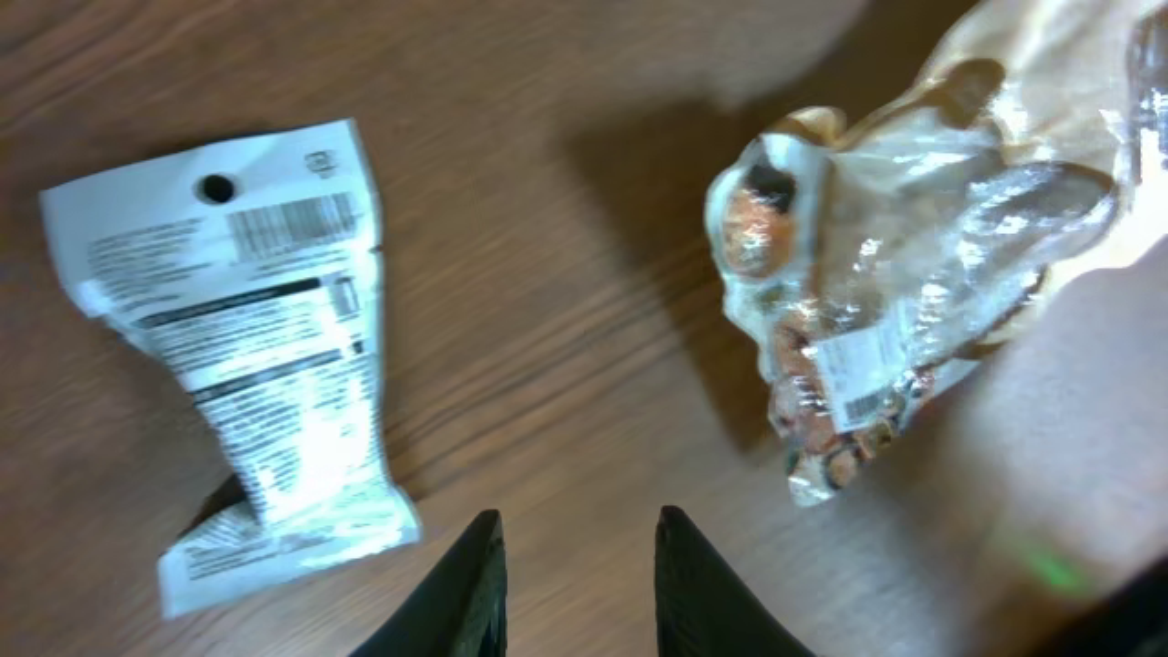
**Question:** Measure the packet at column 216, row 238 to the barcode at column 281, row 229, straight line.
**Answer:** 1.6 cm.

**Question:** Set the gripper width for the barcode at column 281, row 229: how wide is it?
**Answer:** 1.3 cm.

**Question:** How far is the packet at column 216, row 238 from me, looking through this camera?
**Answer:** 15.9 cm.

